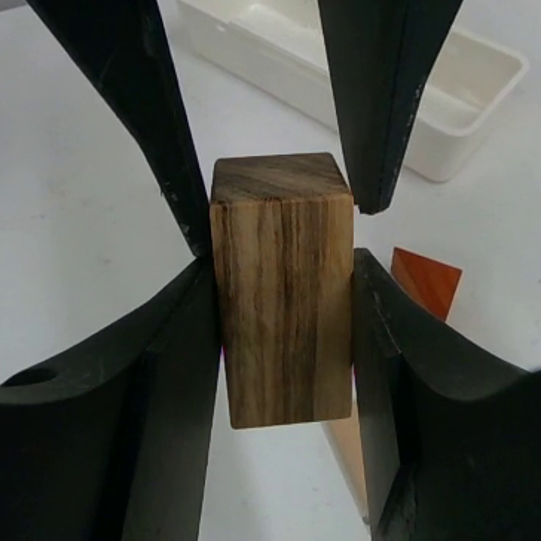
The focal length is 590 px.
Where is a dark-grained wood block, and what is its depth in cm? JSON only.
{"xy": [281, 289], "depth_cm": 13.0}
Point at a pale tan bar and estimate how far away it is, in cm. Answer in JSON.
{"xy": [351, 459], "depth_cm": 29.4}
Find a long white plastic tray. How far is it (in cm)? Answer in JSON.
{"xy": [292, 61], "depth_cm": 42.1}
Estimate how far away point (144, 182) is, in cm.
42.3
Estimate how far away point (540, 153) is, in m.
0.427
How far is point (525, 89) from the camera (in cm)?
47.0
